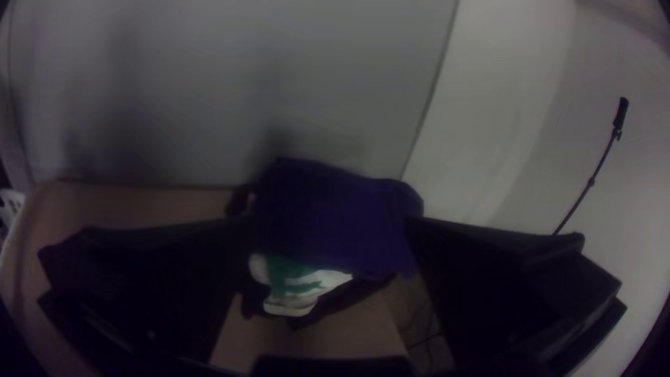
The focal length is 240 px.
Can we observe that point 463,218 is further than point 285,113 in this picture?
Yes

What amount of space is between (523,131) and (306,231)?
128.8 cm

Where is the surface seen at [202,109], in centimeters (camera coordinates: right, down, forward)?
(-38.1, -14.3, 59.8)

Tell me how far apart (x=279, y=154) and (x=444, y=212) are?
922 mm

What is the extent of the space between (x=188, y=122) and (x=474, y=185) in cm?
130.2

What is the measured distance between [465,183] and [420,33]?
0.788 metres

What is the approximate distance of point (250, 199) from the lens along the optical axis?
427 mm

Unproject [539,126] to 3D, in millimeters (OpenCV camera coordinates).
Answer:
(1200, -197, 1025)

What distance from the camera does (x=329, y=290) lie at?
347 mm

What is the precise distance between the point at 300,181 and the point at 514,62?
3.304 ft

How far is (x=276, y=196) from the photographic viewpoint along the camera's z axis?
1.154ft

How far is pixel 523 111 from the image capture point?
0.919 m

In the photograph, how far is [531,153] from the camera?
112.0cm

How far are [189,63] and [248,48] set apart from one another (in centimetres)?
17.1

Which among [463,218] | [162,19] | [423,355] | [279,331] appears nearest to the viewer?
[279,331]

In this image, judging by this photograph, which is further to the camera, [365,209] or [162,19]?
[162,19]

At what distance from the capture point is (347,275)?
35.3cm

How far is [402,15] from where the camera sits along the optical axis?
0.583 meters

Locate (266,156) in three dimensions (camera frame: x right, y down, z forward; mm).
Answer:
(-219, -13, 735)

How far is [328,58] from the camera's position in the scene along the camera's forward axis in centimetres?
61.5

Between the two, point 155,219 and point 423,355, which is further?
point 423,355

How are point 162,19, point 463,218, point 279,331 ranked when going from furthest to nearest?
point 463,218 > point 162,19 > point 279,331

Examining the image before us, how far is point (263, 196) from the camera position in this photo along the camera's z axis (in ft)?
1.161
